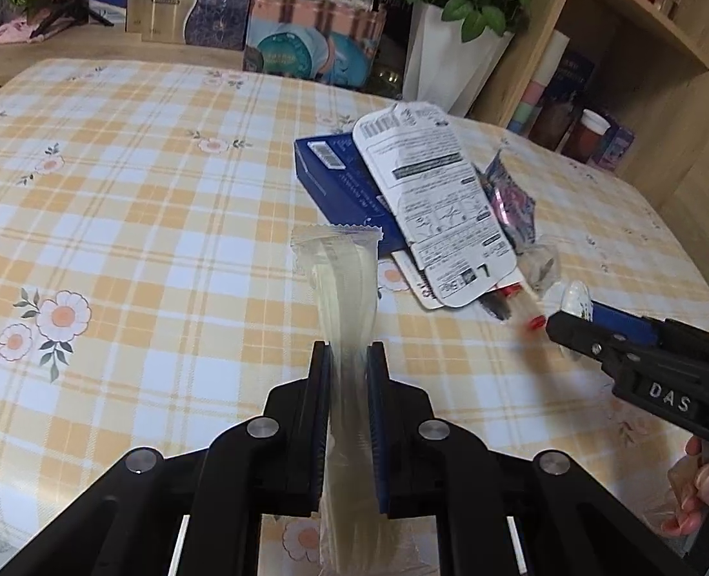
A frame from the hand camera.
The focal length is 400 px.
Operator: Is point 504,224 further back in the scene than point 419,235? Answer yes or no.
Robot: yes
Operator: Out of point 163,422 and point 400,97, which one is the farther away?
Robot: point 400,97
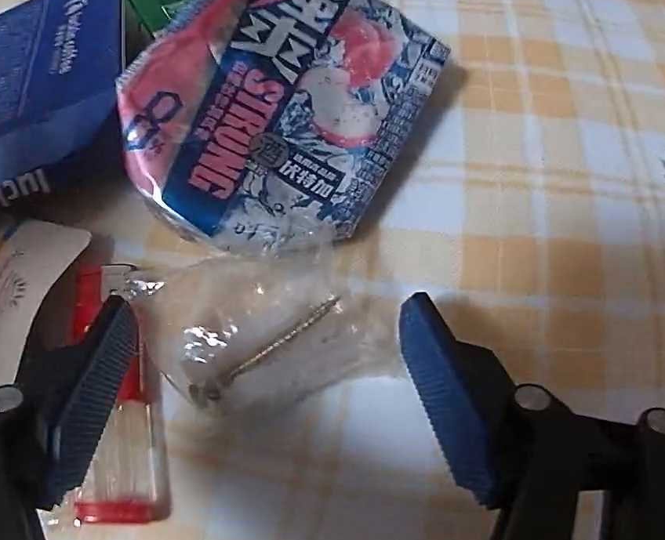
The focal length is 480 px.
Operator: Is point 436,70 further back in the scene than point 463,447? Answer yes or no.
Robot: yes
Operator: Out of point 387,469 and point 430,238, which one is the farther away?
Robot: point 430,238
